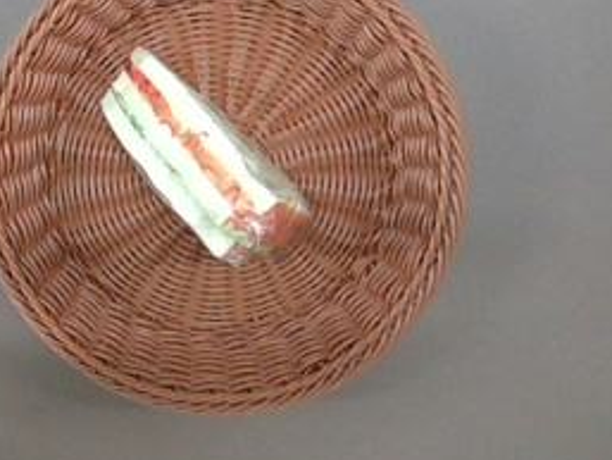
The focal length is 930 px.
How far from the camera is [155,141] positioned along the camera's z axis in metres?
0.52

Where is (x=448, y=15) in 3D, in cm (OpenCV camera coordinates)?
(8.8, -13.6, 59.6)

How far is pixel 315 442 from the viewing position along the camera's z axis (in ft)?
2.11

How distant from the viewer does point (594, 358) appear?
648 millimetres

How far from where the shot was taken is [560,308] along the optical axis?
640mm

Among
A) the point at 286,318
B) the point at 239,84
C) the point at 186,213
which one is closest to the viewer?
the point at 186,213

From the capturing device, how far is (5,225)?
0.55 metres

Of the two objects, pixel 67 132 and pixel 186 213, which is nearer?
pixel 186 213

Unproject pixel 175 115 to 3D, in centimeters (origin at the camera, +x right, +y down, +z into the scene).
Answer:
(-7.4, -6.5, 51.5)

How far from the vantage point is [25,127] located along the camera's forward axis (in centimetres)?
54.8

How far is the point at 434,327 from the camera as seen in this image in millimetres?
634

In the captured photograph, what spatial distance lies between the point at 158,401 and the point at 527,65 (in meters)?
0.31

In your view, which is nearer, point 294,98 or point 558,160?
point 294,98

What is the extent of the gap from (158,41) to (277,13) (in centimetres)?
7.6

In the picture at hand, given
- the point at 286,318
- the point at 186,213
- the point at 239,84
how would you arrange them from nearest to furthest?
the point at 186,213 < the point at 239,84 < the point at 286,318

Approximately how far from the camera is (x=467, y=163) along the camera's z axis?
615 mm

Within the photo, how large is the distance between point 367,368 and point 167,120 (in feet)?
0.64

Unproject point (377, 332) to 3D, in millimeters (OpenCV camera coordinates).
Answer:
(42, 62, 576)

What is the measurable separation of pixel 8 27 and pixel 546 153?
35.5 cm

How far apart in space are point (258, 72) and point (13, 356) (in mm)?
253

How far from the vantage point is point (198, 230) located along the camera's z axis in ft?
1.58

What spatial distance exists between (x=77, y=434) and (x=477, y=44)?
37.1cm
